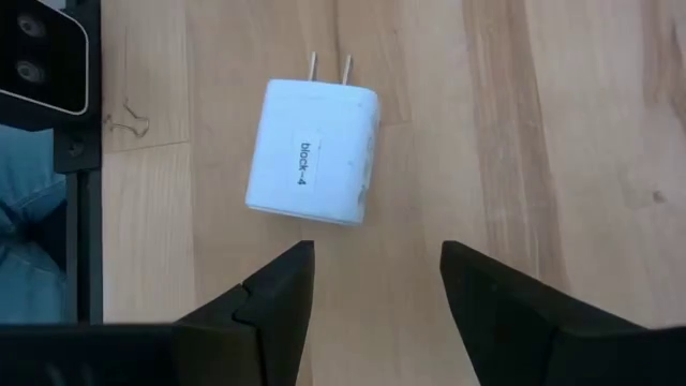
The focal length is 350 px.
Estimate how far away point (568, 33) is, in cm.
12.5
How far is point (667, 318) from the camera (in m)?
0.11
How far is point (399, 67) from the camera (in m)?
0.13
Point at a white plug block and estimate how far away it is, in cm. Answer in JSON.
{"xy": [312, 152], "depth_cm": 11.0}
